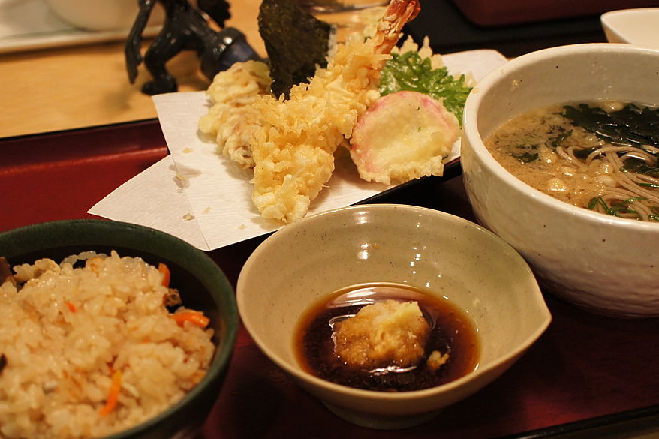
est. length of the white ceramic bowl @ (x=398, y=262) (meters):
0.123
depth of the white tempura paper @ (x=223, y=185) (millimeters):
457
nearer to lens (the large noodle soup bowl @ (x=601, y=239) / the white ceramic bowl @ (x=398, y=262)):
large noodle soup bowl
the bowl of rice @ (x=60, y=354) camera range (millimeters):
339
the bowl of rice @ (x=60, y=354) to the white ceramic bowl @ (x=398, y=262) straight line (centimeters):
14.5
